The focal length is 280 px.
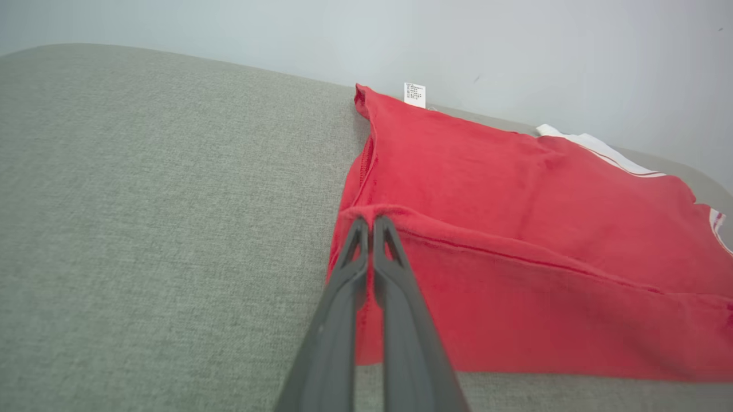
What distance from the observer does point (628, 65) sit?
1.568 ft

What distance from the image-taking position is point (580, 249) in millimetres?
219

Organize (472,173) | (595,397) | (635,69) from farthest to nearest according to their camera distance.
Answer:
(635,69) > (472,173) > (595,397)

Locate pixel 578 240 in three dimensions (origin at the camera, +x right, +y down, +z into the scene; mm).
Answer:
(175, 20, 226)

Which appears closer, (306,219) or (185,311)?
(185,311)

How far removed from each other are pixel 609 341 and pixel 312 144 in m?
0.251

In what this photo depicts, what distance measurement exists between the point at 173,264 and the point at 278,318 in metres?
0.062

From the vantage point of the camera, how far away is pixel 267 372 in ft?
0.408

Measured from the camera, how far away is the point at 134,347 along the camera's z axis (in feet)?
0.388

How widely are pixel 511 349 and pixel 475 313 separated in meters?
0.028

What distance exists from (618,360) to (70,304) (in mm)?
309

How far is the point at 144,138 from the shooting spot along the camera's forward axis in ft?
0.642

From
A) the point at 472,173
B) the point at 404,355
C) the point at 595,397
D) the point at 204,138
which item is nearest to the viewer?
the point at 404,355

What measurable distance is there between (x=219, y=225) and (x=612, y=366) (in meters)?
0.259

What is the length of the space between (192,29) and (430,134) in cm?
42.8

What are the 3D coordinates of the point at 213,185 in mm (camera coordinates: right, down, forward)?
(-100, -20, 180)

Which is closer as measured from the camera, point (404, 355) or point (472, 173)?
point (404, 355)

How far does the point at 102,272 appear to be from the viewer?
133 mm

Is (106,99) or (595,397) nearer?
(595,397)

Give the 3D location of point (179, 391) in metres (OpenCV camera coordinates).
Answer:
(-0.080, 0.075, 0.113)

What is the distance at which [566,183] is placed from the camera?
27.9 cm

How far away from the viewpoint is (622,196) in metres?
0.286

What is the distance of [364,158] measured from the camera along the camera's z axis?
0.229 meters
